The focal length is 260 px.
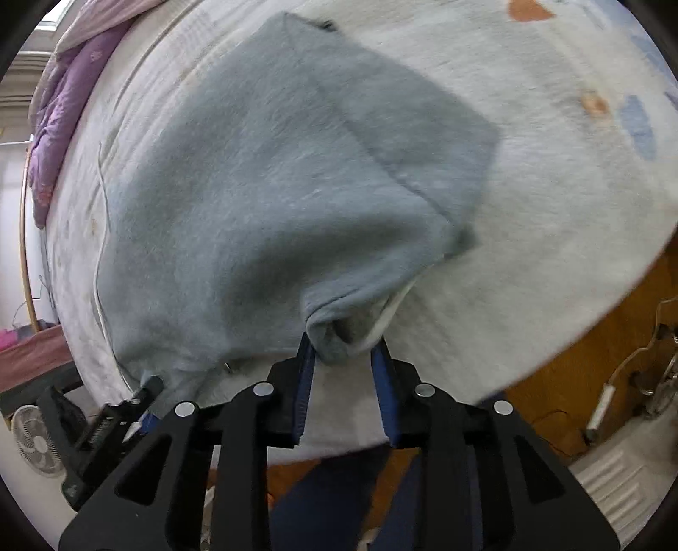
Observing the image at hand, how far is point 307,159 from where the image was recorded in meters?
0.112

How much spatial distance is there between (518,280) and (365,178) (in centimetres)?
12.0

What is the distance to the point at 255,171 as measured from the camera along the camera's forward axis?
11.9 cm

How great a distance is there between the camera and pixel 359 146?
0.109 meters

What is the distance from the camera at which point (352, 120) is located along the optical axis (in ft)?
0.359

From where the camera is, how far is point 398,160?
0.108 meters

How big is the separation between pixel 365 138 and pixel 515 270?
123 millimetres

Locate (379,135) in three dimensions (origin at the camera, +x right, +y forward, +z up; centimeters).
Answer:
(1.9, 10.9, 6.6)

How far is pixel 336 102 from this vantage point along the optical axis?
0.109m

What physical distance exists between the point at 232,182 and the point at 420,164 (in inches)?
3.72

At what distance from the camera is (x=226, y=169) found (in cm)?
12.4

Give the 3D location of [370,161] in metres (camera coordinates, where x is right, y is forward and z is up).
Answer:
(0.015, 0.109, 0.051)

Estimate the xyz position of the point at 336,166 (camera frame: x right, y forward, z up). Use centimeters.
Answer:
(-0.1, 11.0, 4.9)

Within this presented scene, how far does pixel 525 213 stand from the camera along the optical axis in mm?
132

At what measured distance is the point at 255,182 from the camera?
0.387 ft

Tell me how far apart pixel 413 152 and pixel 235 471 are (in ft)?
0.447
